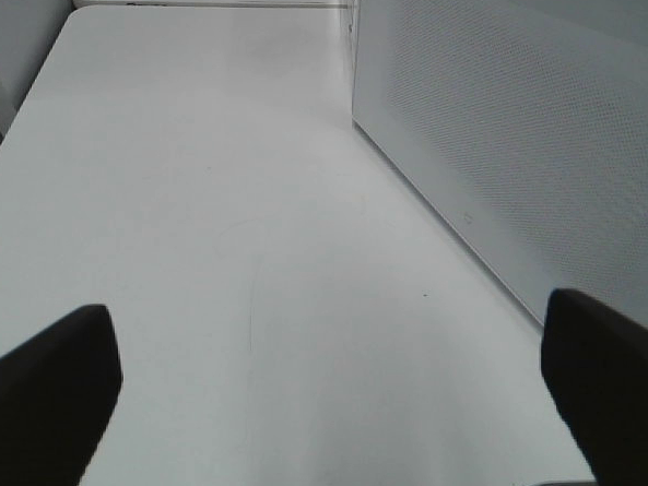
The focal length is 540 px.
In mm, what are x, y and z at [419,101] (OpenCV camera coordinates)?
(75, -113, 423)

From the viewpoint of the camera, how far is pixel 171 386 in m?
0.36

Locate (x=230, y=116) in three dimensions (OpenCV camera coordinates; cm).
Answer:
(-9.6, -13.0, 55.1)

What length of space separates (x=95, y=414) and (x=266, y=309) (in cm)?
28.6

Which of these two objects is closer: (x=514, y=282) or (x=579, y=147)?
(x=579, y=147)

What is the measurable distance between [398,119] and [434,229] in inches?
3.95

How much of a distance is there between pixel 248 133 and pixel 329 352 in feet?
0.83

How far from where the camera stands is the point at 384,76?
0.46 meters

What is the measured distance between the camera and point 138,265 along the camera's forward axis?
0.42m

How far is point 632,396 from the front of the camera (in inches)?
3.62

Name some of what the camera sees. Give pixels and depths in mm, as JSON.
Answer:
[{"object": "perforated white panel", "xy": [532, 126], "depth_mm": 324}, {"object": "white table", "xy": [203, 203], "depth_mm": 469}]

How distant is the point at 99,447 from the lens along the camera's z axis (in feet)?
1.09

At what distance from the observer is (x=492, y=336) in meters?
0.39

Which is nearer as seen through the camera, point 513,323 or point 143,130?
point 513,323

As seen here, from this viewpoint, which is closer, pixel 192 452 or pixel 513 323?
pixel 192 452

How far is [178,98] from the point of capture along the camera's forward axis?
0.57m

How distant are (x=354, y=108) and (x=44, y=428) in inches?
18.57

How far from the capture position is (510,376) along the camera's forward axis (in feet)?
1.21
